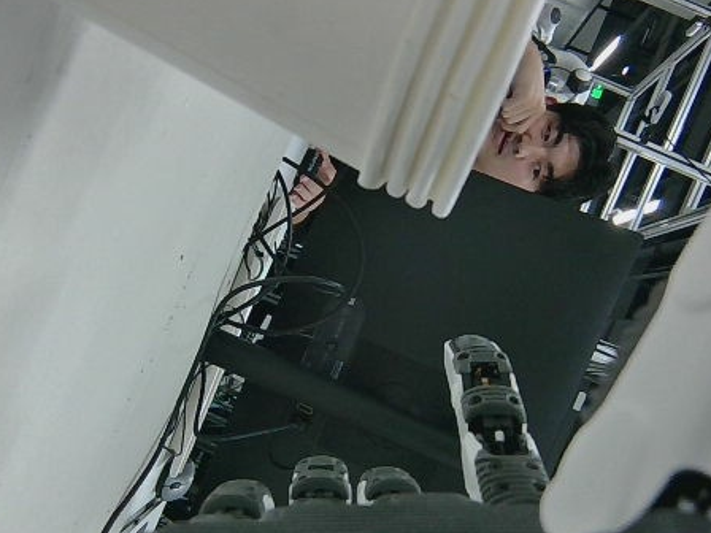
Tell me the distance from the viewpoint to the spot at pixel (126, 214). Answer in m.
0.311
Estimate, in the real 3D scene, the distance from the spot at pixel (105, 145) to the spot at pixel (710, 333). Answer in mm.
232
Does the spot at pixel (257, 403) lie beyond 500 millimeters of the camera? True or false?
True.
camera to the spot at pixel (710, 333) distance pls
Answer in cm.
7.8
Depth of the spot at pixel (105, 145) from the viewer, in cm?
26.5
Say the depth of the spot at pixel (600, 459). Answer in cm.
8.3
